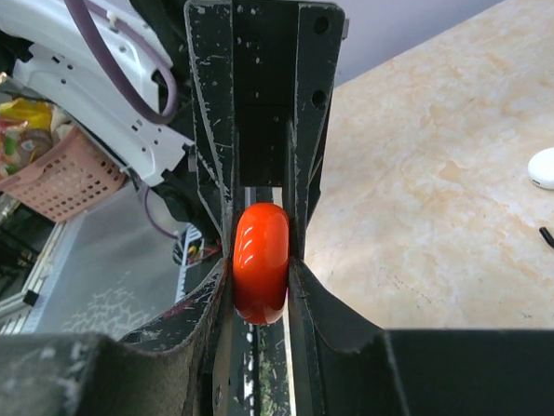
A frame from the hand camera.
Give the 3D distance separating the point at x=327, y=411 and the point at x=421, y=151. [centimetres]
About 48.0 centimetres.

Give the 3D distance separating the point at x=91, y=255 and the point at x=166, y=132. [centimetres]
About 43.4 centimetres.

Give the 3D distance separating the point at x=21, y=127 and the point at x=350, y=172. [centimetres]
About 69.8 centimetres.

In this picture, how far from the camera is the point at x=327, y=411? [centimetres]
About 6.2 centimetres.

Estimate how far from the lens the point at x=166, y=132 is. [centimetres]
About 44.4 centimetres.

